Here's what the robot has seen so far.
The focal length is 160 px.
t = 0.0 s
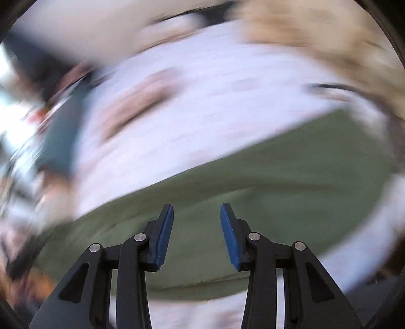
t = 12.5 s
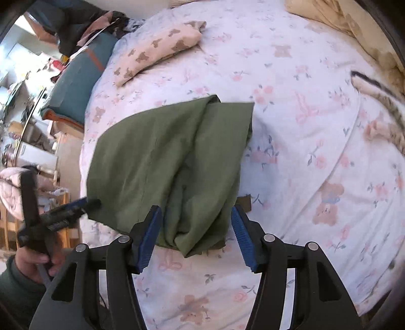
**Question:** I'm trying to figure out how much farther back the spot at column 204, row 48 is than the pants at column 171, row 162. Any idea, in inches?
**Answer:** 5.6

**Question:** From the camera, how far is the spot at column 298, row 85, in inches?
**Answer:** 8.6

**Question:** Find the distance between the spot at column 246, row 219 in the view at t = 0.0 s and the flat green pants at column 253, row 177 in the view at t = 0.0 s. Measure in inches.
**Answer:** 3.2

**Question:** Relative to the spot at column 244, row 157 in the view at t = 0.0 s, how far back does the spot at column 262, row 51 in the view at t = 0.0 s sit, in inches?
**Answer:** 4.5

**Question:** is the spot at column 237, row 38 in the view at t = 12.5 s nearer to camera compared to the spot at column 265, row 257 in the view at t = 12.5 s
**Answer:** No

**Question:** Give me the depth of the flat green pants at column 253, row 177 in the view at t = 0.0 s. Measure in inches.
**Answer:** 11.1

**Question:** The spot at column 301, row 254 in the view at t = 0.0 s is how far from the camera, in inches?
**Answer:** 2.4

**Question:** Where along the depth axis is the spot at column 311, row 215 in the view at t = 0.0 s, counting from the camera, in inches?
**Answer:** 8.3

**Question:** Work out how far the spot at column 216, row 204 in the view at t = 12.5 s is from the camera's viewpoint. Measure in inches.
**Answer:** 6.6

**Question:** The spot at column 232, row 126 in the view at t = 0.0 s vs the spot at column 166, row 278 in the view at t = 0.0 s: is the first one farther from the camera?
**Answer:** Yes

